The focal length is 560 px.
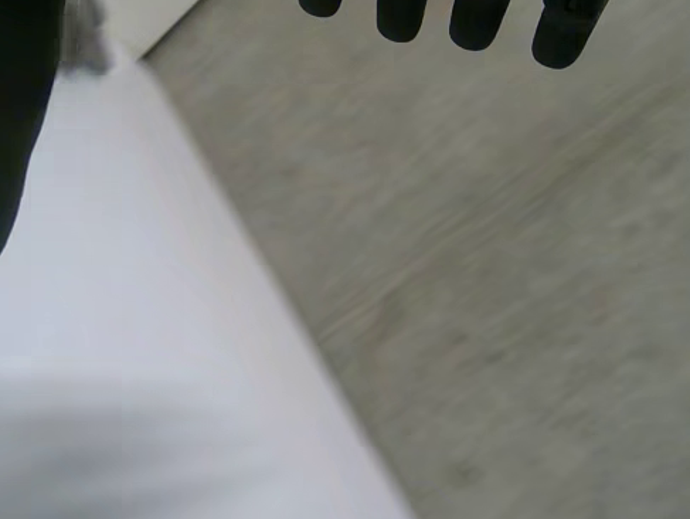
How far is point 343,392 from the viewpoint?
2.166 ft

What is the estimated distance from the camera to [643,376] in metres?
0.550

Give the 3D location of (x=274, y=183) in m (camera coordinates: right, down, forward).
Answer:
(-0.097, -0.104, 0.756)

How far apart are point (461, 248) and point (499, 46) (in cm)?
24.9

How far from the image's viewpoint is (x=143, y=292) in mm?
427

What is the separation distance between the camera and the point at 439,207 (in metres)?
0.660

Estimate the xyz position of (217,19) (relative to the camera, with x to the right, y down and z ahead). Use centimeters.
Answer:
(-20.4, -38.5, 86.4)

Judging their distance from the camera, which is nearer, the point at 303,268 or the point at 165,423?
the point at 165,423

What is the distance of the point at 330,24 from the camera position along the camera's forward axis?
2.534 feet

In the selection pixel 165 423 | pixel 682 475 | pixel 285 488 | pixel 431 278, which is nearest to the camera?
pixel 165 423

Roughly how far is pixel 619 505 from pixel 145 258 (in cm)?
48.3

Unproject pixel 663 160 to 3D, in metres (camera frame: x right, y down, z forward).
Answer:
(0.318, -0.099, 0.579)

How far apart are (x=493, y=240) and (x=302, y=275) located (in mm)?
236

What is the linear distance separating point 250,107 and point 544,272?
1.520 feet

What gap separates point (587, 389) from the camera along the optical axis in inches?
22.28

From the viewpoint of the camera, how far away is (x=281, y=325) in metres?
0.643

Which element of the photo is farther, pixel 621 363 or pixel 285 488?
pixel 621 363

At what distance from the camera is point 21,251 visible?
0.337 m

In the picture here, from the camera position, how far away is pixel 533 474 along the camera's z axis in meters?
0.569

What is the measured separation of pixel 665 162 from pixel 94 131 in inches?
22.71

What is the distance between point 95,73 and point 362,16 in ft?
1.183

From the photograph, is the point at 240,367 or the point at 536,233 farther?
the point at 536,233

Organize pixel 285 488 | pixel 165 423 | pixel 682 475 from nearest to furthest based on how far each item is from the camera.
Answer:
pixel 165 423 → pixel 285 488 → pixel 682 475
